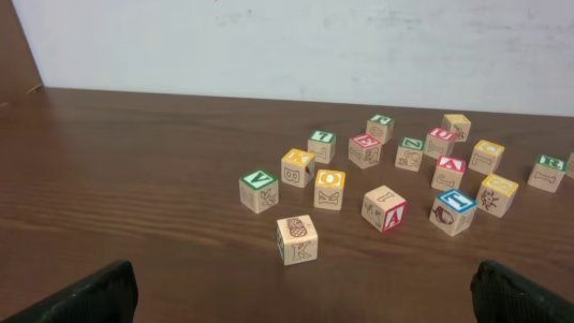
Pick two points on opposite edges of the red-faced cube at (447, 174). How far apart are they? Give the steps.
Physical size ≈ 2.9 cm
Edges: (434, 171), (461, 177)
Size in the image = √((461 - 434)² + (177 - 171)²) = 28 px
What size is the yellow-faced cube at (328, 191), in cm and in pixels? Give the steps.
Physical size ≈ 4.1 cm
Edges: (327, 209), (331, 170)
Size in the image = √((331 - 327)² + (209 - 170)²) = 39 px
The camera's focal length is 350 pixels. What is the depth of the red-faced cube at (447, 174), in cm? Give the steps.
Distance = focal length · physical size / size in the image = 350 · 2.9 / 28 = 36.2 cm
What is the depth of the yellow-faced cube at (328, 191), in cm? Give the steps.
Distance = focal length · physical size / size in the image = 350 · 4.1 / 39 = 36.8 cm
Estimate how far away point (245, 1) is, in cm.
54.7
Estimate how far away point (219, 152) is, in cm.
46.5
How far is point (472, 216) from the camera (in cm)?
34.1
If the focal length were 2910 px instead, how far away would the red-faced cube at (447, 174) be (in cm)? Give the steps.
Distance = focal length · physical size / size in the image = 2910 · 2.9 / 28 = 301.4 cm
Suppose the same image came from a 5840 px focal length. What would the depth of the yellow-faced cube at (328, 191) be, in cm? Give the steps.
Distance = focal length · physical size / size in the image = 5840 · 4.1 / 39 = 613.9 cm
